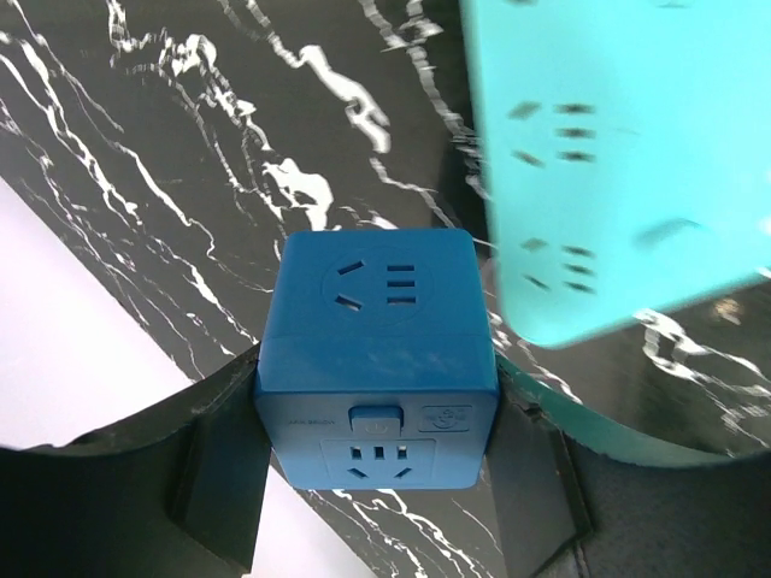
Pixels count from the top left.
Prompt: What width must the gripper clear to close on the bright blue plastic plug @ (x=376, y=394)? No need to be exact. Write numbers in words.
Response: six centimetres

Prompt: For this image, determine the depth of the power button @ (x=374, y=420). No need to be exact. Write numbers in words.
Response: eleven centimetres

